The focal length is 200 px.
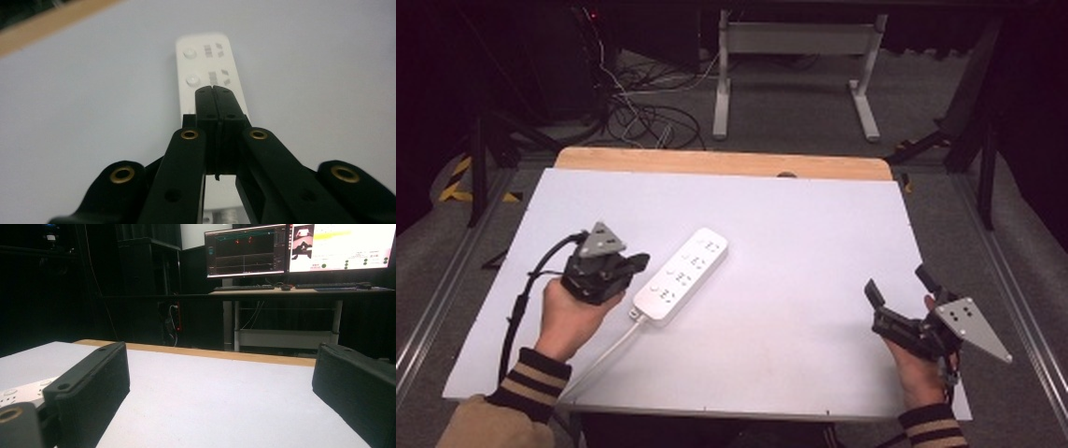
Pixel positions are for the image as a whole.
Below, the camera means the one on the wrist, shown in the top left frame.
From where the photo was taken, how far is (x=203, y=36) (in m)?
0.284

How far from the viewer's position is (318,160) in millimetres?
212

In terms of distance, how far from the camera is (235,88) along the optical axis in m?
0.230

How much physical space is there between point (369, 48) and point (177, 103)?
293 mm

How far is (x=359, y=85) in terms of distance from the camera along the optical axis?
0.260 m

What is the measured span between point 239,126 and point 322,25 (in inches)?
13.34

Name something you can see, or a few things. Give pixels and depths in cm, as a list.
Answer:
- power strip [205, 56]: 26.0 cm

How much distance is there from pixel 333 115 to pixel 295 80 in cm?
6.3

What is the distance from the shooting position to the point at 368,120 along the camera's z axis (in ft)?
0.766

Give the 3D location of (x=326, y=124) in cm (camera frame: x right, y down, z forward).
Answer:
(14.8, 1.4, 23.3)

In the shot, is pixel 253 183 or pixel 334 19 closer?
pixel 253 183

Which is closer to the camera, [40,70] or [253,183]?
[253,183]

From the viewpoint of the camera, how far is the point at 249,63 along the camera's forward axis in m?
0.290

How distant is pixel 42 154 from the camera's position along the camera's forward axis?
0.756ft

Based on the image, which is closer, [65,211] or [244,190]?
[244,190]

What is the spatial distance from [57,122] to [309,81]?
12.95 inches

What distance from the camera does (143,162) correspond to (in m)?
0.218

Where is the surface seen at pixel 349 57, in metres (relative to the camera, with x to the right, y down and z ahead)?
(0.215, -0.078, 0.287)
